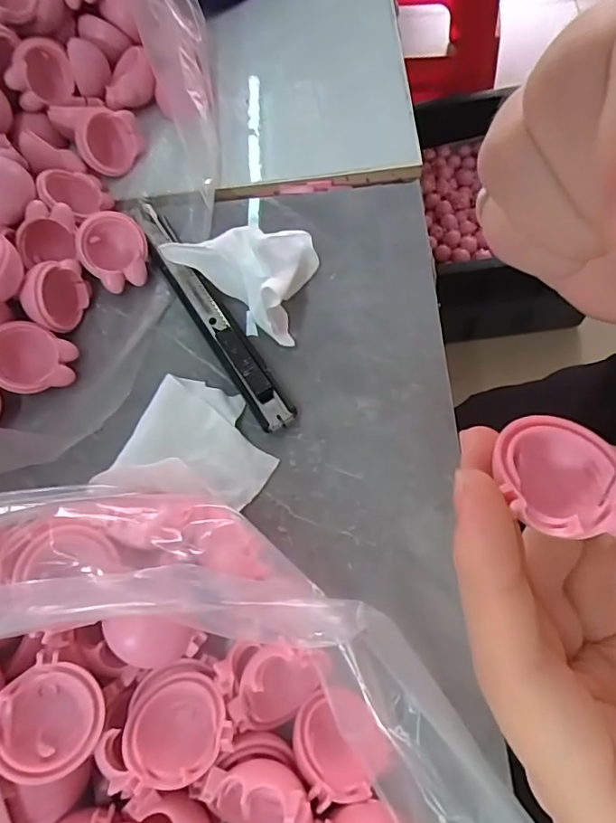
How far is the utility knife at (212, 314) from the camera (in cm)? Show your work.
Opposite edges: (134, 200), (284, 428)
Physical size across the line of sight ~ 11.8 cm
Size in pixels = sqrt((284 - 134)**2 + (428 - 200)**2) = 273 px
Focal length ~ 520 px
Distance from the camera = focal length * physical size / size in pixels = 520 * 11.8 / 273 = 22.5 cm
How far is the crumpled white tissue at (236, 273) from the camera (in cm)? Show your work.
Opposite edges: (162, 245), (294, 345)
Physical size across the line of sight ~ 7.1 cm
Size in pixels = sqrt((294 - 162)**2 + (345 - 245)**2) = 166 px
Distance from the camera = focal length * physical size / size in pixels = 520 * 7.1 / 166 = 22.2 cm
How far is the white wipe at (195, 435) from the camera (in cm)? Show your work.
Opposite edges: (90, 484), (278, 459)
Physical size across the line of sight ~ 7.4 cm
Size in pixels = sqrt((278 - 90)**2 + (484 - 459)**2) = 190 px
Distance from the camera = focal length * physical size / size in pixels = 520 * 7.4 / 190 = 20.3 cm
